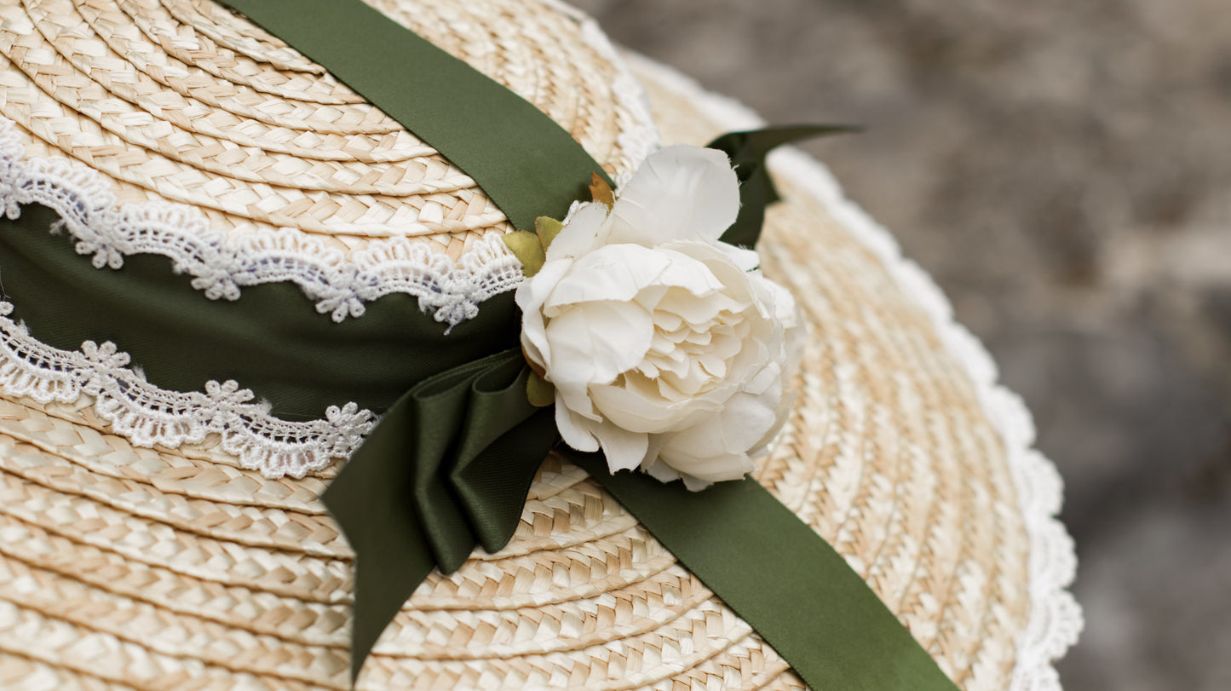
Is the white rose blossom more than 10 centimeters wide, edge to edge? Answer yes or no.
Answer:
no
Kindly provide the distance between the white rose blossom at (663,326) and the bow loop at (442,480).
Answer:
6 centimeters
